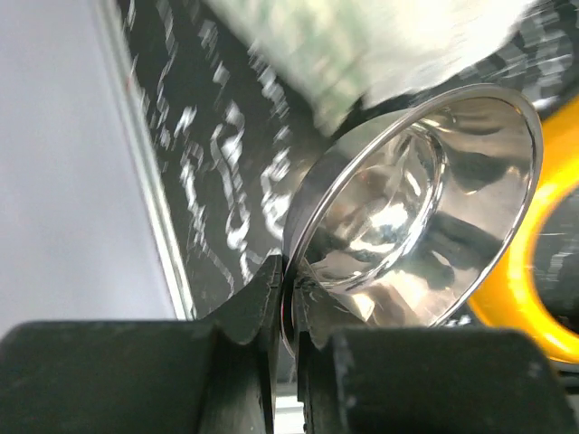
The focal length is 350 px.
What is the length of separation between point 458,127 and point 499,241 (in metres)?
0.064

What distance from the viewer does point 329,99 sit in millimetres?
255

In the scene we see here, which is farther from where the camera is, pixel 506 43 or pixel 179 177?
pixel 179 177

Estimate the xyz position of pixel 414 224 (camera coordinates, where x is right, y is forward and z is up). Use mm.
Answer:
(67, 189, -2)

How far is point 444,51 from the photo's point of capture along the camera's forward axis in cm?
24.4

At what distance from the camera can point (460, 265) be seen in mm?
187

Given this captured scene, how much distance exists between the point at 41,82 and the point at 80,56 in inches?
1.96

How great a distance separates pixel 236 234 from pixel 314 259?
15.0 centimetres

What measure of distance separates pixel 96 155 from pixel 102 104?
0.048m

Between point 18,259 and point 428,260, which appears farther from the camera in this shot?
point 18,259

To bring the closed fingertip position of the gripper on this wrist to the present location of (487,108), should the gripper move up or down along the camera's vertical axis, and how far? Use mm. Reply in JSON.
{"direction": "up", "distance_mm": 65}

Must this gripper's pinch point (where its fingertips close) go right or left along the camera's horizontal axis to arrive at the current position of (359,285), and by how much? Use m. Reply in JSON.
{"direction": "right", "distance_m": 0.039}

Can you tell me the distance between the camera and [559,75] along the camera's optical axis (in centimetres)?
24.9

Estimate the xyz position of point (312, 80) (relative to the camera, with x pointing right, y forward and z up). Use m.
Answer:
(0.016, 0.262, 0.104)

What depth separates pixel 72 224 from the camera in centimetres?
27.3

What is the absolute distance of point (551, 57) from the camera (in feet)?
0.813

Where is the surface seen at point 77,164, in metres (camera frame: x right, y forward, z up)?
(-0.173, 0.284, 0.046)

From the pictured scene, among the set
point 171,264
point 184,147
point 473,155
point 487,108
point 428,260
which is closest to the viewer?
point 487,108

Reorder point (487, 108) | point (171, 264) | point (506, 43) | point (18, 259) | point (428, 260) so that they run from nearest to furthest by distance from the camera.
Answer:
1. point (487, 108)
2. point (428, 260)
3. point (18, 259)
4. point (506, 43)
5. point (171, 264)

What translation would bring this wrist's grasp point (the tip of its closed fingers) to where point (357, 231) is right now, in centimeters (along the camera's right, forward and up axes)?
(3.6, 2.8, 1.4)

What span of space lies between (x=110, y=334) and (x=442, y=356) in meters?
0.032

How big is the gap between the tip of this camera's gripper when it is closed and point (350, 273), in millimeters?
52

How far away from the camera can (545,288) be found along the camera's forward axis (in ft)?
0.914

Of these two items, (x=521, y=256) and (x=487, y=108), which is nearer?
(x=487, y=108)

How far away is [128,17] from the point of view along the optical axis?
0.293m

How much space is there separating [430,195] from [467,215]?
2.2 centimetres

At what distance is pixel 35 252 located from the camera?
240mm
